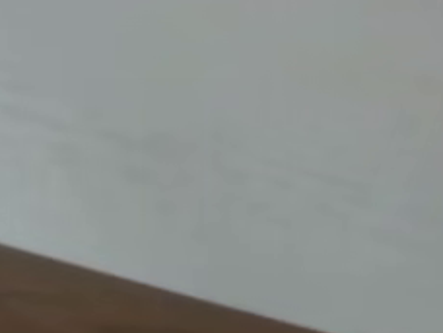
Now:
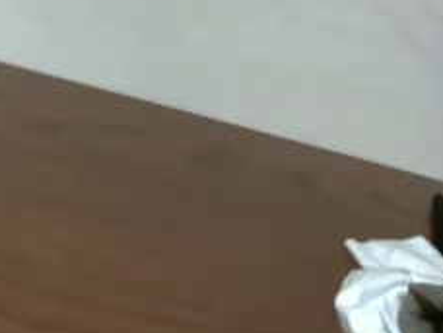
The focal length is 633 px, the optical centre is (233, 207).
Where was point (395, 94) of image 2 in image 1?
out of view
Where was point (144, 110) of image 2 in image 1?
[204, 310]
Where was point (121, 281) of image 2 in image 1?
out of view
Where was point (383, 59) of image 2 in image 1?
[434, 262]
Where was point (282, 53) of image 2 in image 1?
[335, 257]
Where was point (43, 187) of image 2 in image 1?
out of view
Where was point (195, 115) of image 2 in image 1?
[252, 314]
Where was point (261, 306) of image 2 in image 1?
out of view
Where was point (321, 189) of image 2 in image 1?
out of view
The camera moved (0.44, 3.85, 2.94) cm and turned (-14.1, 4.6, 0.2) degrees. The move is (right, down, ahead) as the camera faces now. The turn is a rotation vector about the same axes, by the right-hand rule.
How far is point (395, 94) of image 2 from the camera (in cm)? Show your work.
Match in image 1: out of view, so can't triangulate
Depth ~ 60.3 cm
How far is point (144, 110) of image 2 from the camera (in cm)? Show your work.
Match in image 1: (204, 310)
Lens distortion: small
Without the rotation = (204, 310) rotated by (14.1, -4.6, -0.2) degrees = (153, 153)
Disparity in y = 153 - 110 = 43 px
Pixels from centre = 153 - 207 = -54 px
Depth = (focal length * move down - pixels from centre * move ahead) / disparity = (633 * 3.85 - (-54) * 2.94) / 43 = (2437.05 - (-158.76)) / 43 = 2595.81 / 43 = 60.4 cm
